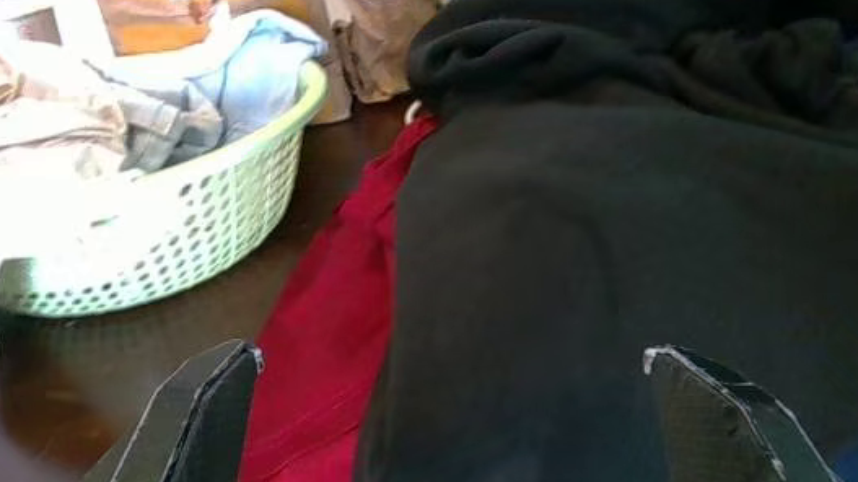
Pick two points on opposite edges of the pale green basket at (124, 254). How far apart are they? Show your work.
Actual size ≈ 17.8 cm
Opposite edges: (28, 314), (299, 146)
Size in pixels = √((299 - 28)² + (314 - 146)²) = 319 px
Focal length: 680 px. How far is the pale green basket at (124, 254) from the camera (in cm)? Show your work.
Distance = focal length × actual size / size in pixels = 680 × 17.8 / 319 = 37.9 cm
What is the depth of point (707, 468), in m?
0.091
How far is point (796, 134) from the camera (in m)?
0.232
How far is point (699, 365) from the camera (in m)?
0.099
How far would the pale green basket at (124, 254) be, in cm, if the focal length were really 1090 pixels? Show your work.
Distance = focal length × actual size / size in pixels = 1090 × 17.8 / 319 = 60.8 cm
